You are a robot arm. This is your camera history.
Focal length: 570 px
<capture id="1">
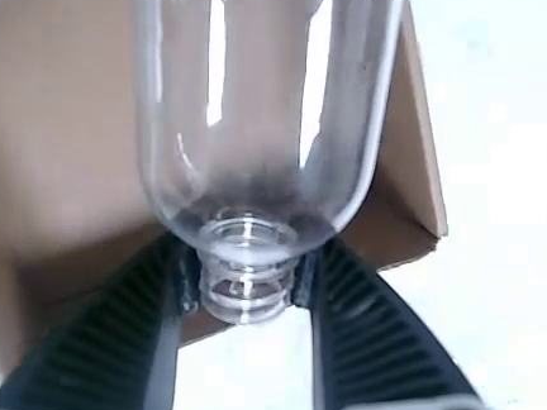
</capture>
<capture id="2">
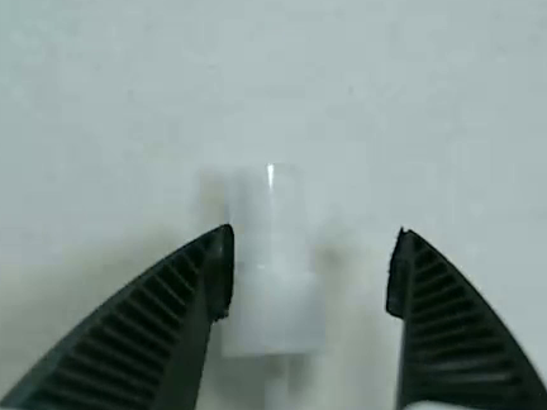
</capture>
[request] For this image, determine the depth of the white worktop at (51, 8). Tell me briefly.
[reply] About 16.7 cm.
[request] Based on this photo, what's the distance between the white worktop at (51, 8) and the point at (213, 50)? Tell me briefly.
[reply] 4.9 cm or so.
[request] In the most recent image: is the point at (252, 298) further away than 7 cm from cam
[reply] yes
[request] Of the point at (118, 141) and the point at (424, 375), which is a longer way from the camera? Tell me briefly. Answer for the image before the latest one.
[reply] Looks like the point at (118, 141).
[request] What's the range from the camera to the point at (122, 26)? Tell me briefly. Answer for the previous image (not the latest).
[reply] About 19.6 cm.
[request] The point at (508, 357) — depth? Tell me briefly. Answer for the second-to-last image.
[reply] 27.6 cm from the camera.
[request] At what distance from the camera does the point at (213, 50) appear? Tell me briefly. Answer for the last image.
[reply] 17.0 cm from the camera.
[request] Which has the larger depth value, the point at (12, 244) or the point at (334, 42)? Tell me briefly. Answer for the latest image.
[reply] The point at (334, 42) is further away.
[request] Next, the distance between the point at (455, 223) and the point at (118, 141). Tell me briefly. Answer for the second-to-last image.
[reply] Roughly 14.5 cm in a straight line.
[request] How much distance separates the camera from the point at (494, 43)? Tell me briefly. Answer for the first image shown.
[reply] The depth is 22.7 cm.
